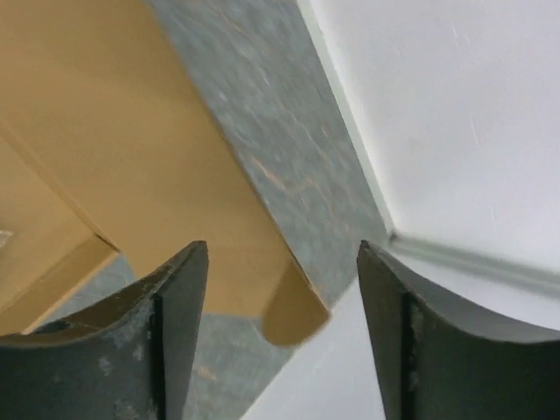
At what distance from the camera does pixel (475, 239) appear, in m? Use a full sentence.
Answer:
In this image, the depth of pixel (475, 239) is roughly 0.611 m.
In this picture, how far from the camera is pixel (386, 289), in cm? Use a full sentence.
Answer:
In camera coordinates, pixel (386, 289) has a depth of 11.0 cm.
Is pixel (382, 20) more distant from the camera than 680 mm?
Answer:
No
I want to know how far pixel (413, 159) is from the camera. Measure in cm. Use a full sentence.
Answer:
Pixel (413, 159) is at a depth of 59.0 cm.
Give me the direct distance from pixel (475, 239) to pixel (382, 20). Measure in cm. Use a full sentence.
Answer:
The vector from pixel (475, 239) to pixel (382, 20) has a length of 35.7 cm.
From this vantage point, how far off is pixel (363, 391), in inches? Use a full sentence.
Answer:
The camera sees pixel (363, 391) at a depth of 21.6 in.
